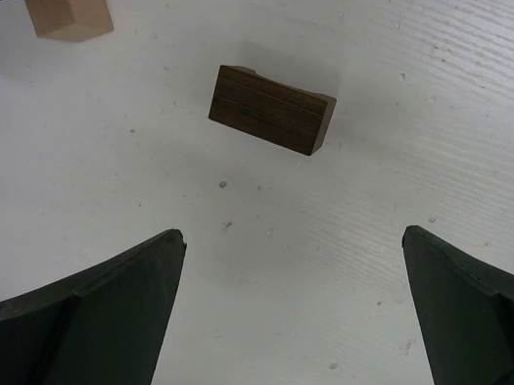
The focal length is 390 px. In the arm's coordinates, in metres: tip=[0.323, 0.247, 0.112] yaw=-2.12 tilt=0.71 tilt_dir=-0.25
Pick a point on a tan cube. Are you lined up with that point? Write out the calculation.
Tan cube: at (66, 2)
Where the gripper would land if lowered vertically: (332, 190)
Error right in the picture ≈ -0.140 m
Error up in the picture ≈ 0.106 m
Picture right, in the arm's axes = (cos(yaw), sin(yaw)) = (cos(-2.12), sin(-2.12)) = (-0.522, -0.853)
Picture up, in the arm's axes = (-sin(yaw), cos(yaw)) = (0.853, -0.522)
Move = error right × picture right + error up × picture up = -0.140 × (-0.522, -0.853) + 0.106 × (0.853, -0.522) = (0.163, 0.064) m
Target = tip + move = (0.323, 0.247) + (0.163, 0.064) = (0.486, 0.311) m
Distance to move = √(0.163² + 0.064²) = 0.175 m
Lined up (within 0.02 m)? 0.175 ≥ 0.02, so no
